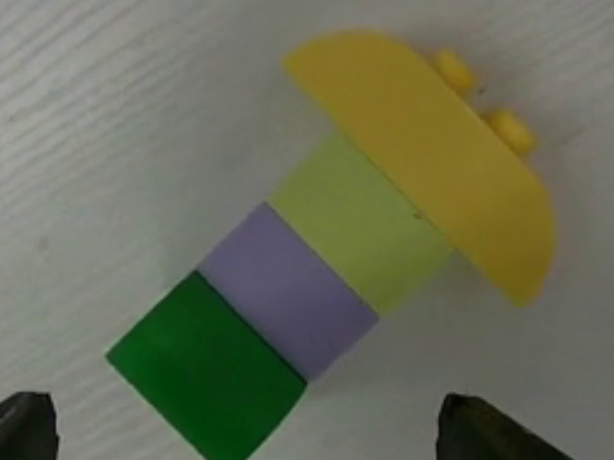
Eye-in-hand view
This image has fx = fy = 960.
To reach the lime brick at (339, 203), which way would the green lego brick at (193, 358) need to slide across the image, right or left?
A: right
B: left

A

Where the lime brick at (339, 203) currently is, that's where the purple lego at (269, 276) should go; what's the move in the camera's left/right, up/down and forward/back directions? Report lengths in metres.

0.013m right; 0.013m up; 0.004m back

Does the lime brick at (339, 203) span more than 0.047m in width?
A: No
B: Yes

A

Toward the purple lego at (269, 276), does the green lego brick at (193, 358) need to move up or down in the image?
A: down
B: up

B

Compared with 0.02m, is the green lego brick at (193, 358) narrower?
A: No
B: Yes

A

